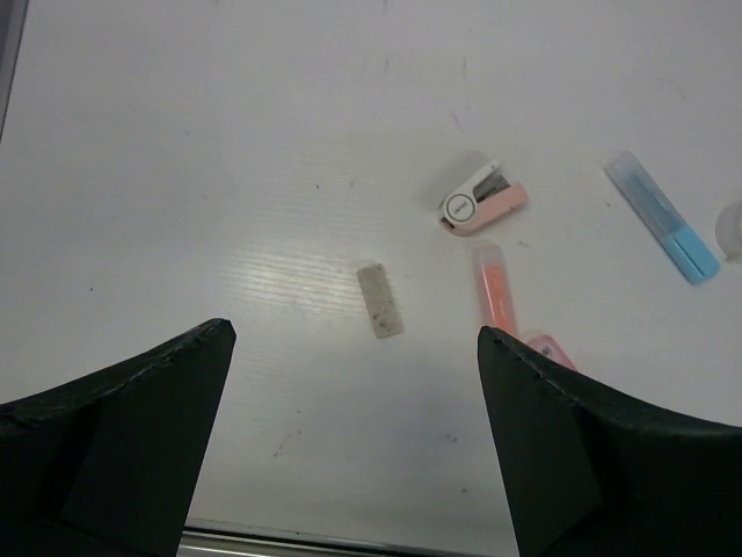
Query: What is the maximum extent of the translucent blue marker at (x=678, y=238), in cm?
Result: around 11.5 cm
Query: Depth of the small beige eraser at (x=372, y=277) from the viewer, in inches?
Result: Close to 13.7 in.
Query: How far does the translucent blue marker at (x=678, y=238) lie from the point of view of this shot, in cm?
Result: About 34.5 cm from the camera.
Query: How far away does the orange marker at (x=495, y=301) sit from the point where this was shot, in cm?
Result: That's 34.1 cm.
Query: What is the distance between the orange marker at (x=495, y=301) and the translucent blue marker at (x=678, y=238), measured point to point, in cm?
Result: Looks like 15.0 cm.
